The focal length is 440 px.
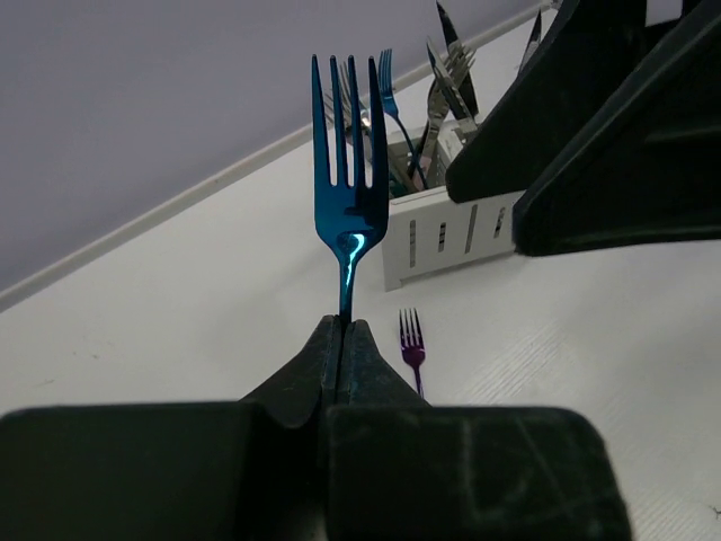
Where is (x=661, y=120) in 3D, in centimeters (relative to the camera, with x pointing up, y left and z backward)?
(3.4, -6.5, -9.6)

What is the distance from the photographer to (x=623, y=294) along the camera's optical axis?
480 millimetres

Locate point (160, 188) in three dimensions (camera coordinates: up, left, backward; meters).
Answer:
(0.123, 0.285, -0.614)

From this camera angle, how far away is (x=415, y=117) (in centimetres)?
66.7

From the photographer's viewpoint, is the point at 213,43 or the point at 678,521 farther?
the point at 213,43

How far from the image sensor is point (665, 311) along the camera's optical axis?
18.32 inches

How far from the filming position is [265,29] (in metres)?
0.550

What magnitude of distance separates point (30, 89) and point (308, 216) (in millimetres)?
318

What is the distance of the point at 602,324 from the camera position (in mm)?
463

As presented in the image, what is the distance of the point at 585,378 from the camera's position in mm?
434

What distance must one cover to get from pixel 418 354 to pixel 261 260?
22.5 centimetres

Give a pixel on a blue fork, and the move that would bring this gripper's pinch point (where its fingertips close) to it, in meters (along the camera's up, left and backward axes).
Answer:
[349, 214], offset (0.036, -0.002, 0.012)

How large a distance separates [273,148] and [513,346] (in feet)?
1.468

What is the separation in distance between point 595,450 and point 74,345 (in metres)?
0.586

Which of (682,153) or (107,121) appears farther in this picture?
(107,121)

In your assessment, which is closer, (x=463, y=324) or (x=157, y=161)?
(x=463, y=324)

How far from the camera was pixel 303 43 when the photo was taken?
1.952 ft

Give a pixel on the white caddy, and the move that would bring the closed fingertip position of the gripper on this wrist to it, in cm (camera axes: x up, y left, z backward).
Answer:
(451, 231), offset (6.2, -9.4, -29.6)

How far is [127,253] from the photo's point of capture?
56.8 cm
